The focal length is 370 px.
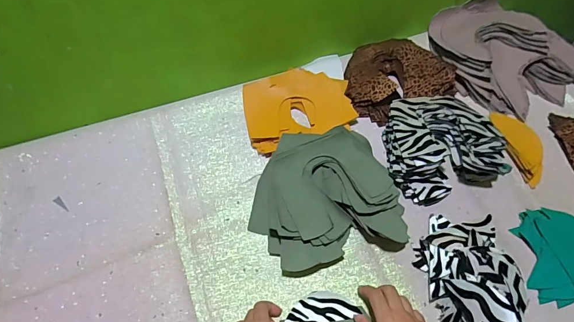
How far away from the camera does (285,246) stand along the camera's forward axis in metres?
0.504

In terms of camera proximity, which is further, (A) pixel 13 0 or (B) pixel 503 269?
(A) pixel 13 0

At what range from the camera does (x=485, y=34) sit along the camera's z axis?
69.5 cm

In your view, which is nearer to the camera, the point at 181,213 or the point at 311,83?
the point at 181,213

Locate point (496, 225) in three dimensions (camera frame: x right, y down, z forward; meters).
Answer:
(0.309, 0.095, 0.529)

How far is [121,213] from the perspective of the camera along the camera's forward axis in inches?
22.81

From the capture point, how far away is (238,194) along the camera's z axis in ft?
1.927

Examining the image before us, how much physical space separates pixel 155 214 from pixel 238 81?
11.35 inches

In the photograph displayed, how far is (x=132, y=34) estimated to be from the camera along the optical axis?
574 mm

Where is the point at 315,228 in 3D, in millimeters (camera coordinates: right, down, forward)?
(41, 94, 513)

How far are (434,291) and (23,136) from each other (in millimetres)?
708

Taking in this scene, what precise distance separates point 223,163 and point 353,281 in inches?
11.13

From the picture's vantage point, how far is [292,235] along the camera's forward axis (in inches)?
19.90

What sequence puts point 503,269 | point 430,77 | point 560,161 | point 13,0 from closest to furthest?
point 503,269
point 13,0
point 560,161
point 430,77

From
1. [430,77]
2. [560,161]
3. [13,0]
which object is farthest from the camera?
[430,77]

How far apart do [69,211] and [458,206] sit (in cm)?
59.8

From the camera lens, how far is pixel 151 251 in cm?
54.0

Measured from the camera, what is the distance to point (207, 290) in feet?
1.663

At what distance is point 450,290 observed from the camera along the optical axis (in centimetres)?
45.0

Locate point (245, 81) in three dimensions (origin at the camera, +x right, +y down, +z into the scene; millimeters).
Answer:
(-77, -149, 709)

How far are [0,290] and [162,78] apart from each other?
0.394 m

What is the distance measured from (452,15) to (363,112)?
0.974 feet

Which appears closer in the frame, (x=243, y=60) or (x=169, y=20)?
(x=169, y=20)
